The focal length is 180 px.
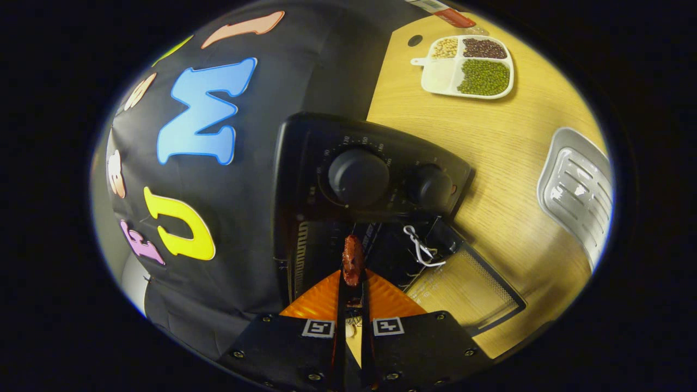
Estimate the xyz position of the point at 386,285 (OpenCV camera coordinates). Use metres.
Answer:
(0.026, 0.069, 0.109)

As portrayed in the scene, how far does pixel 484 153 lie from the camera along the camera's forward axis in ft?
0.474

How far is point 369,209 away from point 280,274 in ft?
0.346

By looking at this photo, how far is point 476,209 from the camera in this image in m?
0.158

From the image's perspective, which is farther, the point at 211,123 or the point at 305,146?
the point at 211,123

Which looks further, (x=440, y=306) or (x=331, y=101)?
(x=331, y=101)

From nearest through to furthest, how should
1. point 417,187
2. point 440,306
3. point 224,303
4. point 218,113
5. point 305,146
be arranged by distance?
1. point 305,146
2. point 417,187
3. point 440,306
4. point 218,113
5. point 224,303

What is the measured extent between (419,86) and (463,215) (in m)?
0.249

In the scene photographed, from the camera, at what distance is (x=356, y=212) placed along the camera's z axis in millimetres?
125

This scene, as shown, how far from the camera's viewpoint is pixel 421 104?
229mm

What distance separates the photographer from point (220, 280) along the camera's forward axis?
53.0 centimetres

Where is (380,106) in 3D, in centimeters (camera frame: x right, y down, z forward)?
(7.1, -24.3, 34.4)

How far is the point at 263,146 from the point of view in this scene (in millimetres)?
384

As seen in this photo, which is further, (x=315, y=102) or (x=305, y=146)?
(x=315, y=102)

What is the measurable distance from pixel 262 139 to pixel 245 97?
14.6cm

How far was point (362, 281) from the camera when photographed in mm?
117

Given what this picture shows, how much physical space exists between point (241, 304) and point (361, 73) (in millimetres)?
1209

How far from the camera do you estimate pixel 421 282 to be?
0.215 metres

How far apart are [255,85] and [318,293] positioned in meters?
0.492

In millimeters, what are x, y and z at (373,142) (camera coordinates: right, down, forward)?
(15, -40, 103)

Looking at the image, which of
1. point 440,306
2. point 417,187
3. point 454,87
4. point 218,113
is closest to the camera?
point 417,187

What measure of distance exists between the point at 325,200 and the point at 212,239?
59.0cm

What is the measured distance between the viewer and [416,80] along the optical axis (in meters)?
0.228
